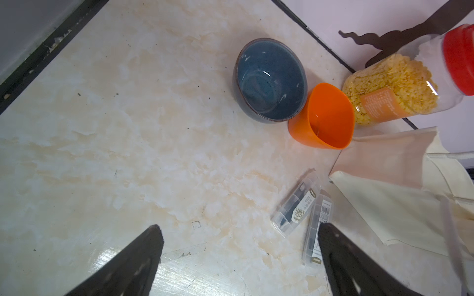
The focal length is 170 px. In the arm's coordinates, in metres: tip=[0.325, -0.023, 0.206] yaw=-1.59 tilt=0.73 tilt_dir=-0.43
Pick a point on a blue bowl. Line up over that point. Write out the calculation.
Blue bowl: at (269, 80)
Where the gripper would land: (199, 197)
Gap right in the picture ~ 0.131 m
Gap up in the picture ~ 0.215 m
Picture right, in the arm's axes = (cos(yaw), sin(yaw)) = (cos(-1.59), sin(-1.59)) = (-0.019, -1.000)
Picture up, in the arm's axes = (-sin(yaw), cos(yaw)) = (1.000, -0.019)
Move = gap right * picture right + gap up * picture up = 0.131 * (-0.019, -1.000) + 0.215 * (1.000, -0.019) = (0.213, -0.135) m
Goal = tip + move = (0.325, -0.023) + (0.213, -0.135) = (0.538, -0.158) m
Distance to move = sqrt(0.213**2 + (-0.135)**2) = 0.252 m
Lined up to begin with (within 0.02 m)? 0.252 >= 0.02, so no
